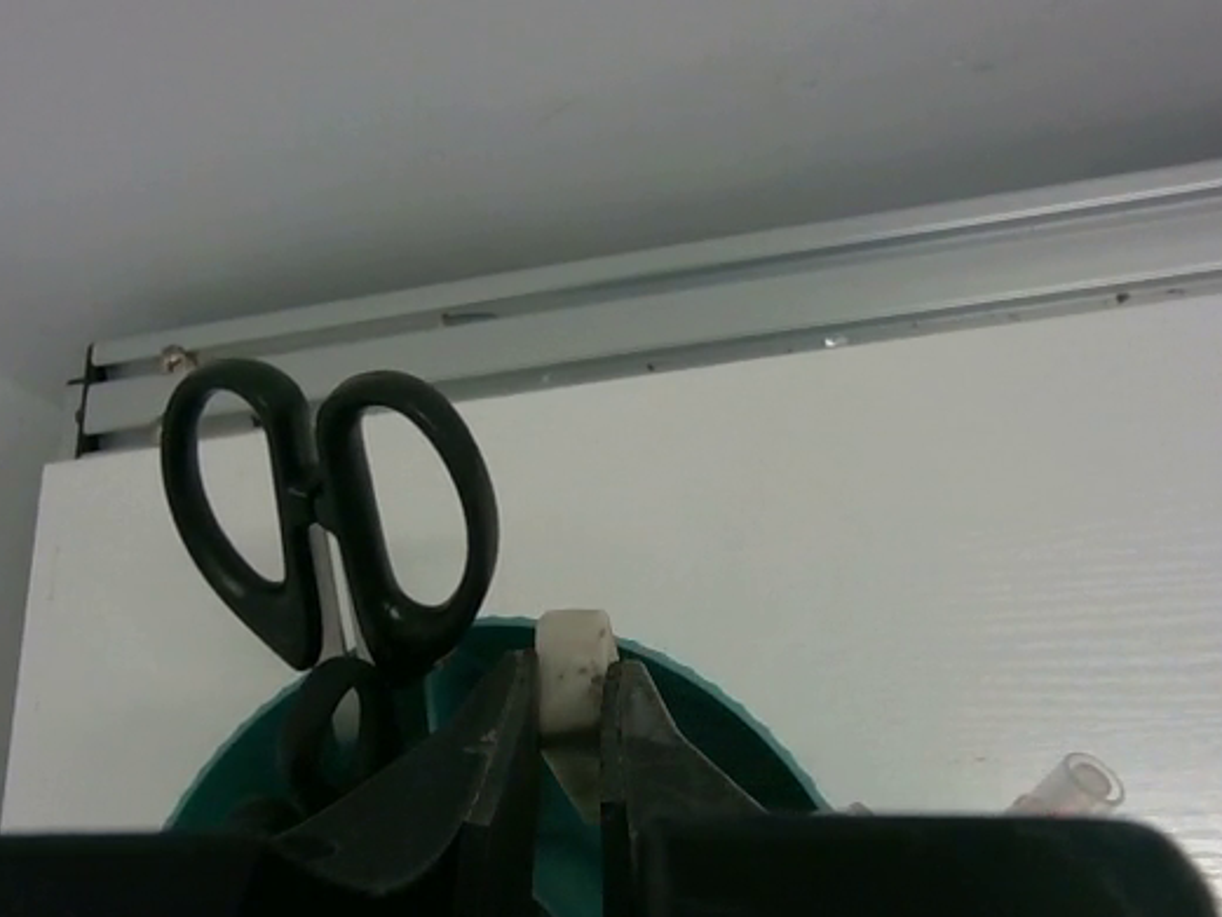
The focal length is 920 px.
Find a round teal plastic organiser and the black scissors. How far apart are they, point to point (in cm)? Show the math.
Round teal plastic organiser: pixel (711, 721), depth ≈ 17.2 cm
Black scissors: pixel (322, 470), depth ≈ 15.7 cm
Difference across the image ≈ 8.2 cm
Depth difference = 17.2 − 15.7 = 1.5 cm
Total distance = √(difference across the image² + depth difference²) = √(8.2² + 1.5²) = 8.3 cm
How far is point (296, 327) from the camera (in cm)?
35.1
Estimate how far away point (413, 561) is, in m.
0.293
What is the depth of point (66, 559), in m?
0.318
